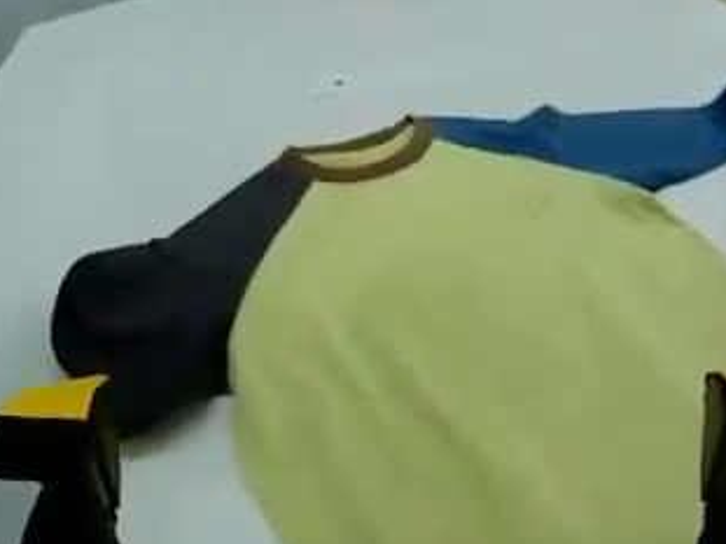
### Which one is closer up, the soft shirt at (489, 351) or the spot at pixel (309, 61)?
Between the soft shirt at (489, 351) and the spot at pixel (309, 61), the one that comes first in depth is the soft shirt at (489, 351).

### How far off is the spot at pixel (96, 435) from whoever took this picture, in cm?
From the viewpoint of this photo, the spot at pixel (96, 435) is 8.3 cm away.

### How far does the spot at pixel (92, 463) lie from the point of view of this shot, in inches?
The range from the camera to the spot at pixel (92, 463) is 3.0 in.

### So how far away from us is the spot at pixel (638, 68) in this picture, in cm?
In this image, the depth of the spot at pixel (638, 68) is roughly 54.1 cm.

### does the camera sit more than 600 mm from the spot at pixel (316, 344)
No

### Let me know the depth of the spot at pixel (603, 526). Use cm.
From the viewpoint of this photo, the spot at pixel (603, 526) is 20.0 cm away.

